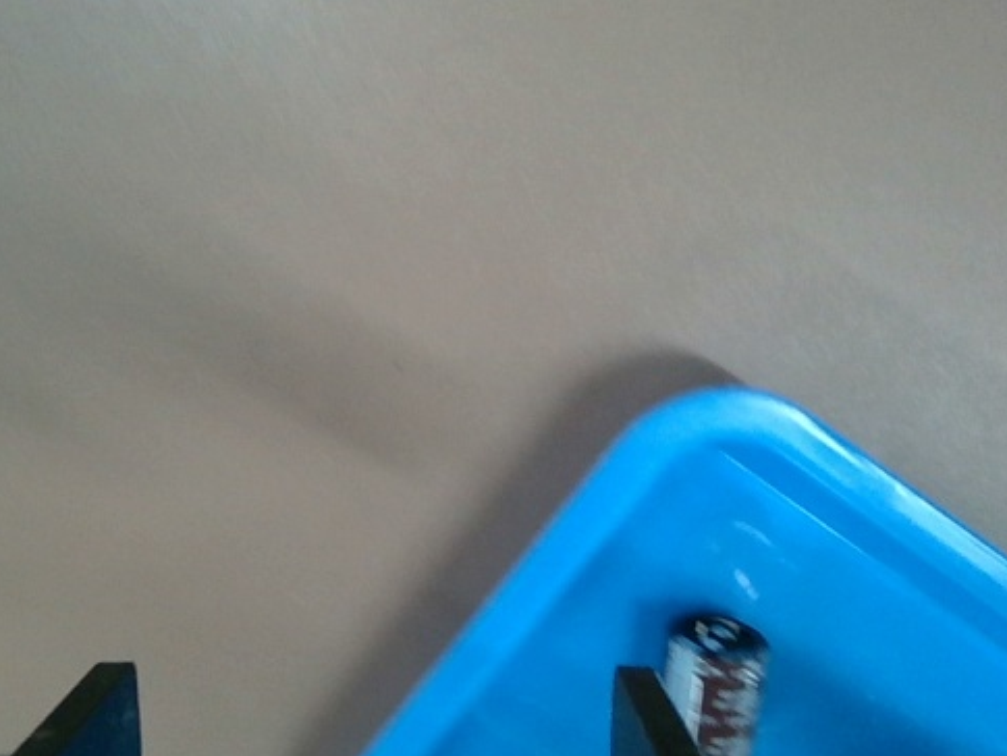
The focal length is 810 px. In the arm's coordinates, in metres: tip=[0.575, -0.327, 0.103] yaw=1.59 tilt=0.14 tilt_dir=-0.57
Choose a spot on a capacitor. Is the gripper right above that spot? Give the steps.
Capacitor: pixel (717, 661)
Going straight down, the gripper lands at: (420, 525)
Error right in the picture ≈ 0.090 m
Error up in the picture ≈ -0.030 m
Picture right, in the arm's axes = (cos(yaw), sin(yaw)) = (cos(1.59), sin(1.59)) = (-0.019, 1.000)
Picture up, in the arm's axes = (-sin(yaw), cos(yaw)) = (-1.000, -0.019)
Move = error right × picture right + error up × picture up = 0.090 × (-0.019, 1.000) + (-0.030) × (-1.000, -0.019) = (0.028, 0.091) m
Goal = tip + move = (0.575, -0.327) + (0.028, 0.091) = (0.603, -0.236) m
Length of the move = √(0.028² + 0.091²) = 0.095 m
Lined up (within 0.02 m)? 0.095 ≥ 0.02, so no
